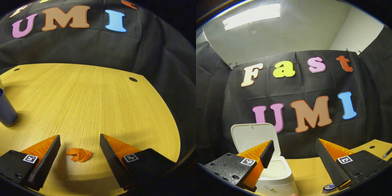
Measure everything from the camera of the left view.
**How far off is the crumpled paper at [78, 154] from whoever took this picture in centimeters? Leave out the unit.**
11.8

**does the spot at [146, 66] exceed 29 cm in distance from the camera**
Yes.

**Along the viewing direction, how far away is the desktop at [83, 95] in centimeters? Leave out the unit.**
27.4

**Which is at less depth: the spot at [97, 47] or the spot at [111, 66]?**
spot at [97, 47]

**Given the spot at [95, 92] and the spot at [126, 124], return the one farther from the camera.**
spot at [95, 92]

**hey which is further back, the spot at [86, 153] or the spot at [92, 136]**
spot at [92, 136]

